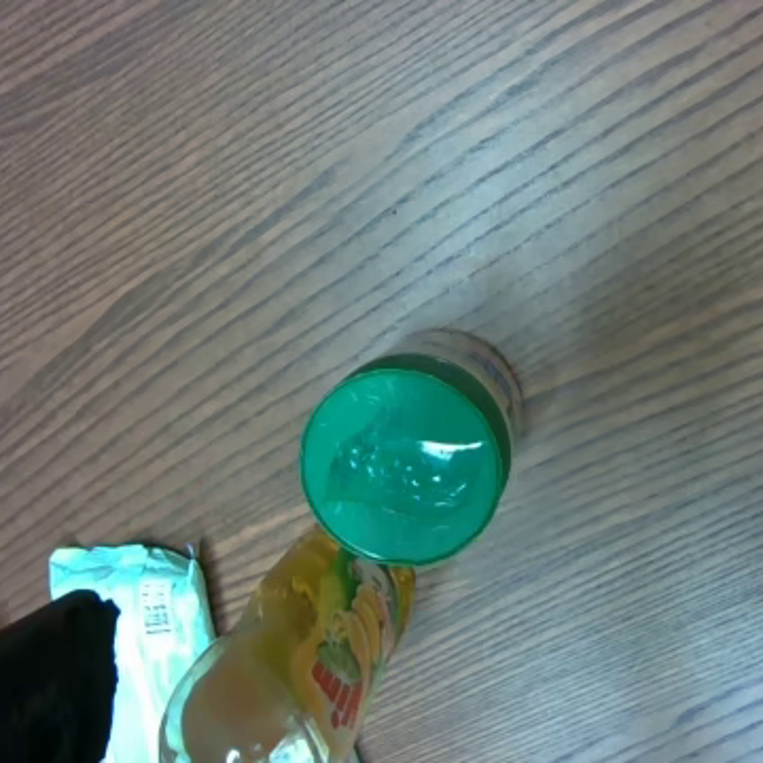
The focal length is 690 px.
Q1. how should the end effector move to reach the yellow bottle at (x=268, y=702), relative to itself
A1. 3in left, 4in down and 3in forward to get there.

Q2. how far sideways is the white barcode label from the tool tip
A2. For the white barcode label: 6in left.

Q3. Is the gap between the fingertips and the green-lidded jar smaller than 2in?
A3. nope

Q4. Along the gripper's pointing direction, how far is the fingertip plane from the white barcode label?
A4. Around 7in forward.

